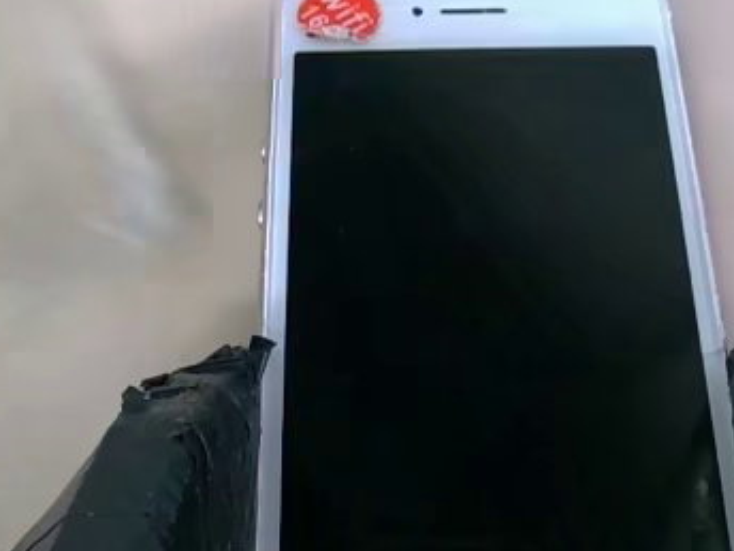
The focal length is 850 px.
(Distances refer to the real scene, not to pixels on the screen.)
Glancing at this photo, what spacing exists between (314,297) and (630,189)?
0.05m

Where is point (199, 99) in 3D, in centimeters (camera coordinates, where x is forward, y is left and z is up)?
(14.1, 2.7, 2.9)

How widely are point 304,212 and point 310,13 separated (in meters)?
0.04

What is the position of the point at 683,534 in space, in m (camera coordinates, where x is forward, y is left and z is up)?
(0.093, -0.036, -0.030)

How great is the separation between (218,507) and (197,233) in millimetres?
60

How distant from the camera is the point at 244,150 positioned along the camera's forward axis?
5.36 inches

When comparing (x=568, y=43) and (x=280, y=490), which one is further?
(x=568, y=43)

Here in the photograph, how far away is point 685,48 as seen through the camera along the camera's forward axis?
13.8cm

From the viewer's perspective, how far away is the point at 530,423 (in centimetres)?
10.1

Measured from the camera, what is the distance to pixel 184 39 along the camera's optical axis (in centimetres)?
14.7

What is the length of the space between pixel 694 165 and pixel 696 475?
0.05 m

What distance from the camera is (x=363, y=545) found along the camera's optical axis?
0.10 m

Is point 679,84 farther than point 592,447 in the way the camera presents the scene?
Yes

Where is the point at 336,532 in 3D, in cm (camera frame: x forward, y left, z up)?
(9.7, 0.4, -3.0)

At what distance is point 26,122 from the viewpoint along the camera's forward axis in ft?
0.47

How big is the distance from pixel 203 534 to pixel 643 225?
7.2cm

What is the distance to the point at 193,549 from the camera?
0.07 meters

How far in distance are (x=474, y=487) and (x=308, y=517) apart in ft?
0.07

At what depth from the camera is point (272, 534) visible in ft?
0.32

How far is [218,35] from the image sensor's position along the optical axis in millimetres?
147
